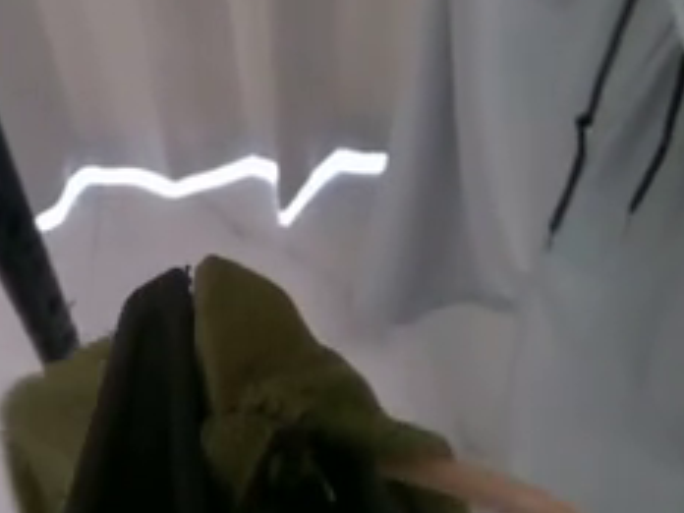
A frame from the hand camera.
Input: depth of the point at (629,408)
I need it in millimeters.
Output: About 649 millimeters from the camera.
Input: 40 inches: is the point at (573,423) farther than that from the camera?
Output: No
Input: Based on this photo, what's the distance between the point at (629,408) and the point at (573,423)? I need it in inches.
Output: Looks like 2.5 inches.
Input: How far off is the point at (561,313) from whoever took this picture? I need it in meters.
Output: The point at (561,313) sits about 0.673 meters away.
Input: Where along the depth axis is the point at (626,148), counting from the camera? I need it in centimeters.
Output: 55.0 centimeters from the camera.
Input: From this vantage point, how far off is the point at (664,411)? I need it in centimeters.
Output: It's about 61.6 centimeters away.
